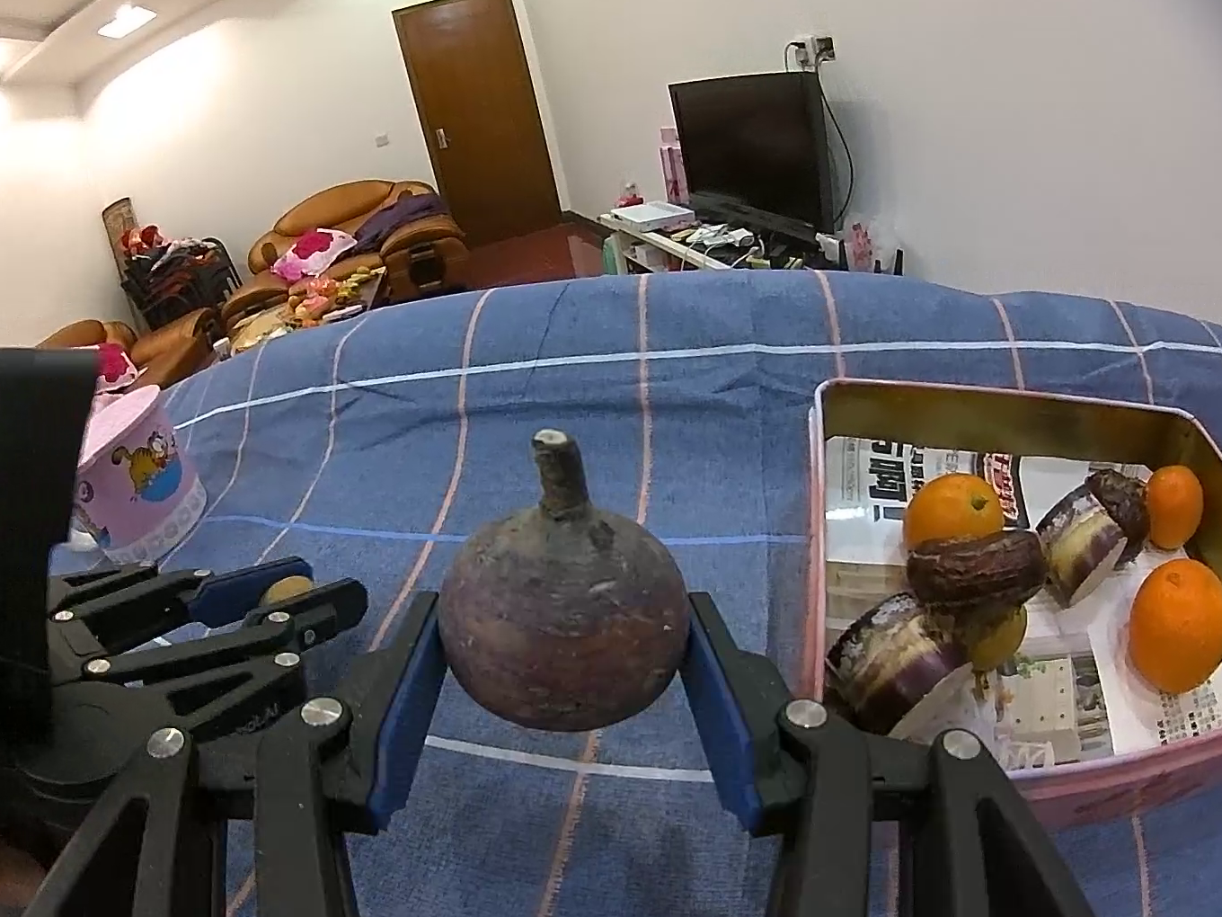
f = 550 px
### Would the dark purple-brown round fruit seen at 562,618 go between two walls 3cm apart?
no

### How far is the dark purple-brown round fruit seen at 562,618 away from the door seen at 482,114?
~444.3cm

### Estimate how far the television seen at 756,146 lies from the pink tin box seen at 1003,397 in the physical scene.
~156.9cm

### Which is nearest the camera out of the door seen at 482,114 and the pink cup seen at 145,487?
the pink cup

